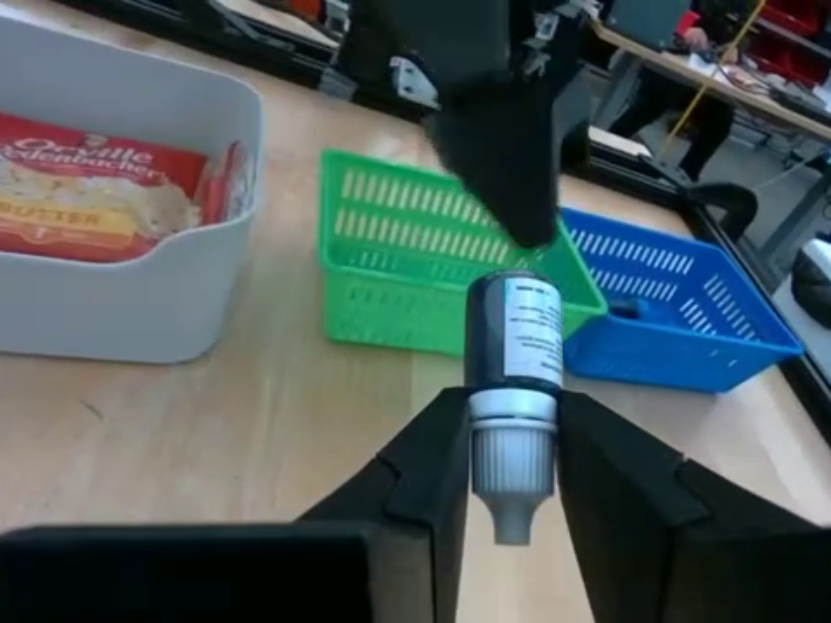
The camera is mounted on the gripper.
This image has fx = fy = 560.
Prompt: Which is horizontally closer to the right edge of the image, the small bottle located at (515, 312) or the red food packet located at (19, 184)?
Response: The small bottle.

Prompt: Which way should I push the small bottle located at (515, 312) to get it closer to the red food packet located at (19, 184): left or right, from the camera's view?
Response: Left.

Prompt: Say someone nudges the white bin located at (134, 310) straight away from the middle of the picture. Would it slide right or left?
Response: Left.

